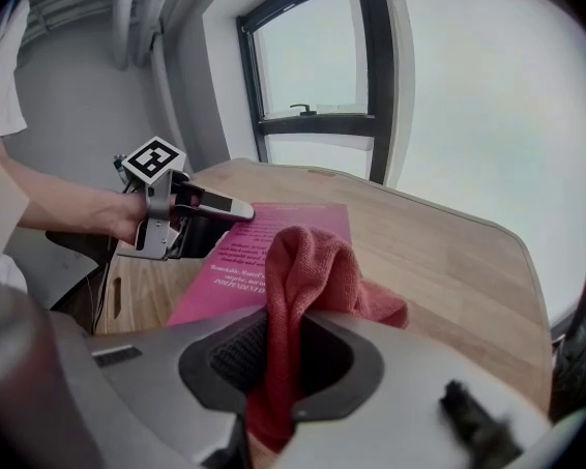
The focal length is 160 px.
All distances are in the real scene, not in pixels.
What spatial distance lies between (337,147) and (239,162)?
22.57 inches

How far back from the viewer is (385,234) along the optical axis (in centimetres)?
26.9

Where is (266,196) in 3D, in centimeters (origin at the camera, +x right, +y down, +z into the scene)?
(-7.4, -10.8, 43.1)

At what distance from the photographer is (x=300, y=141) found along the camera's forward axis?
0.96 metres

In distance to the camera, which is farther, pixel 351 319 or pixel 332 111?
pixel 332 111

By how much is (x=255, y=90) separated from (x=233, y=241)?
1229 mm

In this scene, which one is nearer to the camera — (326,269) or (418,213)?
(326,269)

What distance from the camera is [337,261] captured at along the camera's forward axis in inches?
3.84

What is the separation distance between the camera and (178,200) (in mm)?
166

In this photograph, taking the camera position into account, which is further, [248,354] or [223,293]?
[223,293]

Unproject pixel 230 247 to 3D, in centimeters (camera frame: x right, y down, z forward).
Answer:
(-7.6, 1.7, 18.2)

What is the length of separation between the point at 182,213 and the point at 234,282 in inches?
4.57

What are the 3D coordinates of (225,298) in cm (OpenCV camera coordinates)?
(-6.1, 5.9, 13.1)

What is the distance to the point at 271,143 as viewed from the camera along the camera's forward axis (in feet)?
3.72

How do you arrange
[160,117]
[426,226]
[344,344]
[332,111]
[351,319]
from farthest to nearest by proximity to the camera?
[160,117] > [332,111] > [426,226] > [351,319] > [344,344]

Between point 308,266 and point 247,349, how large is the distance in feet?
0.19

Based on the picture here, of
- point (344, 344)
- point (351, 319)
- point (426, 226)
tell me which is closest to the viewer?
point (344, 344)

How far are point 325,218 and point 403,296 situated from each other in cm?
14.7

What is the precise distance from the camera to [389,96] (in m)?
0.45

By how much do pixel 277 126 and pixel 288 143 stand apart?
14.0 cm

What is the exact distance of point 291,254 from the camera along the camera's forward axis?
0.334ft

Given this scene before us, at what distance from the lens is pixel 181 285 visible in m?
0.21

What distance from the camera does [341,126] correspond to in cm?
69.7
